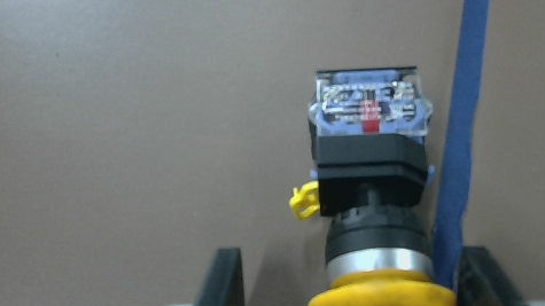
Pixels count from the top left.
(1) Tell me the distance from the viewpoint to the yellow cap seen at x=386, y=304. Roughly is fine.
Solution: about 5in
